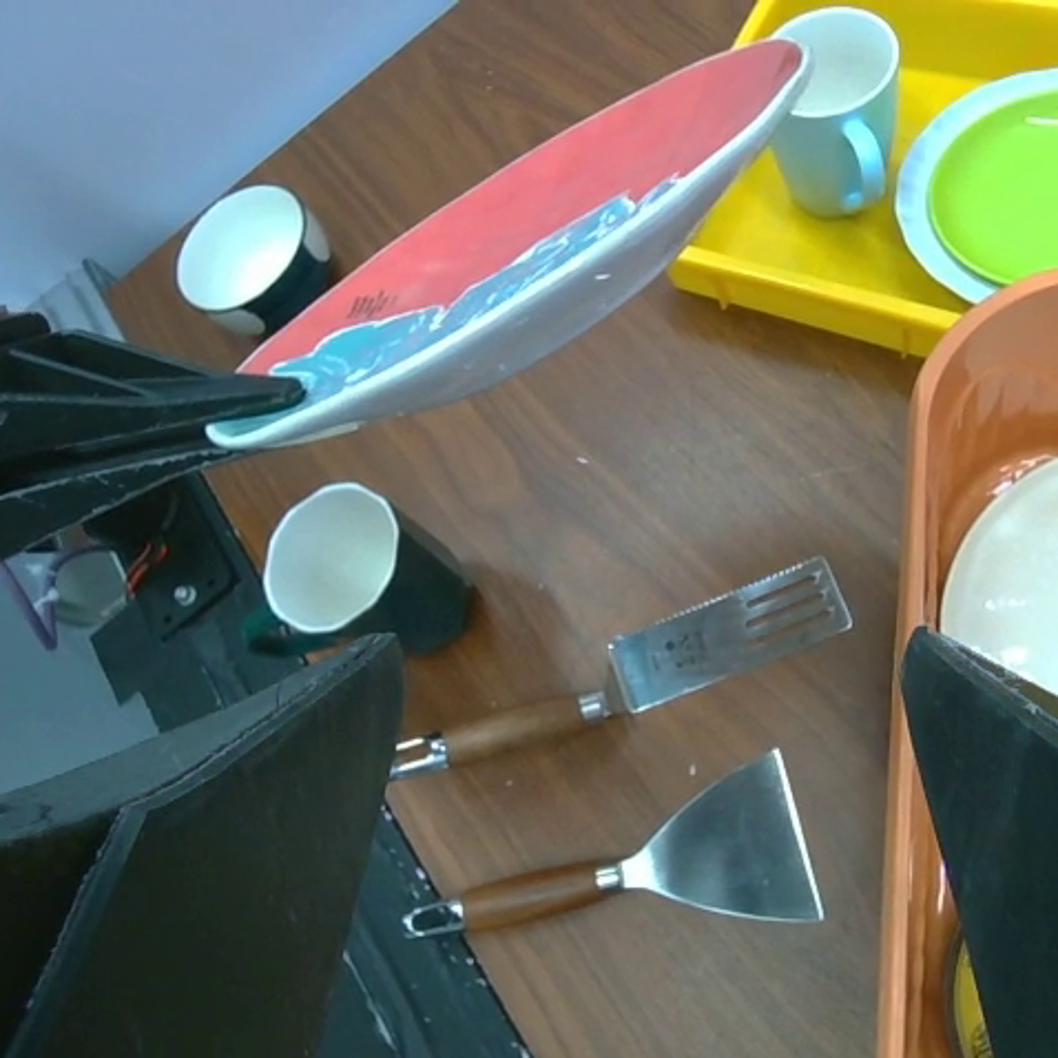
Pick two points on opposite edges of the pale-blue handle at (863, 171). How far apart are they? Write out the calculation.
Actual size ≈ 4.4 cm
Opposite edges: (863, 122), (863, 204)
Size in the image = 204 − 122 = 82 px
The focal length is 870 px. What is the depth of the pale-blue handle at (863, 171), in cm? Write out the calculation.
Distance = focal length × actual size ÷ size in the image = 870 × 4.4 ÷ 82 = 46.7 cm
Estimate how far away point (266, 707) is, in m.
0.105
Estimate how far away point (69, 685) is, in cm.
61.7
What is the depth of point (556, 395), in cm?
60.0
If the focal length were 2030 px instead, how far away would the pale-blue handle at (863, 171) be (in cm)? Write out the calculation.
Distance = focal length × actual size ÷ size in the image = 2030 × 4.4 ÷ 82 = 108.9 cm
